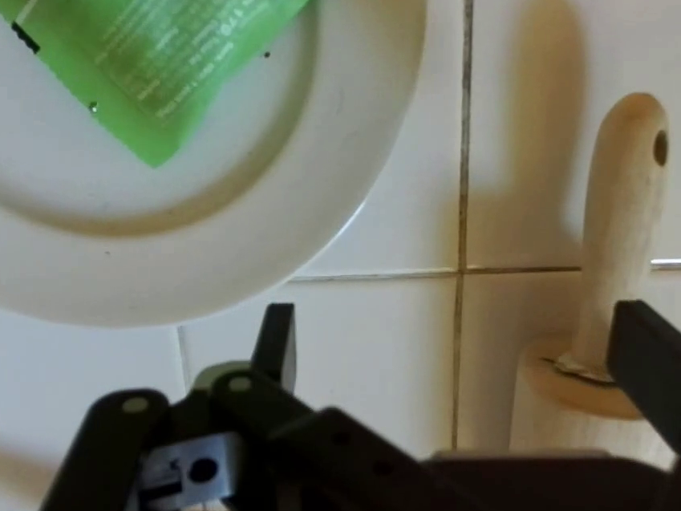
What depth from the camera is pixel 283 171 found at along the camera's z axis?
0.655 feet

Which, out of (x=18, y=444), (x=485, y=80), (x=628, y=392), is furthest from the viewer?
(x=18, y=444)

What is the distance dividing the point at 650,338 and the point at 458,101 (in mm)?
105

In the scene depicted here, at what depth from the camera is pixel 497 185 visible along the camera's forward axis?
0.705 ft

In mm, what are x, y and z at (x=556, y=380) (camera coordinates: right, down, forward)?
(76, 44, 206)

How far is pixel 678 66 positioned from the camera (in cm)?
20.0

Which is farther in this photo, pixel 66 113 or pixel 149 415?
pixel 66 113

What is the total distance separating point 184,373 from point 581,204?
0.559 feet

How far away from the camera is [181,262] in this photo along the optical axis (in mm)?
211

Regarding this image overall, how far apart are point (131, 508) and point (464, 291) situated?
0.165 m

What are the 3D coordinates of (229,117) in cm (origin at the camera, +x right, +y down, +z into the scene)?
(-3.8, -4.7, 20.0)

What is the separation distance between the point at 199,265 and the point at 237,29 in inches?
3.22

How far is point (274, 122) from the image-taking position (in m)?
0.199

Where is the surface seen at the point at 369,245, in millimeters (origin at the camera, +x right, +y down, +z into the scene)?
(11, -4, 224)

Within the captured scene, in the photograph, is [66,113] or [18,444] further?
[18,444]

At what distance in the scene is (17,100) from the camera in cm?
20.3

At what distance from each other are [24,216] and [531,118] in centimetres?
18.4

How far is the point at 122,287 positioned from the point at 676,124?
20.6cm

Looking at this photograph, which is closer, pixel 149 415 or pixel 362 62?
pixel 149 415

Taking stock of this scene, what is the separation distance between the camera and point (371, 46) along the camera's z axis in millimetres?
182

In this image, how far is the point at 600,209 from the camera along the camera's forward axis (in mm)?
186

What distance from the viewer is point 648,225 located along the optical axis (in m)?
0.181

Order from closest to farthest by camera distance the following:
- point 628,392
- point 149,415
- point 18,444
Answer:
1. point 149,415
2. point 628,392
3. point 18,444
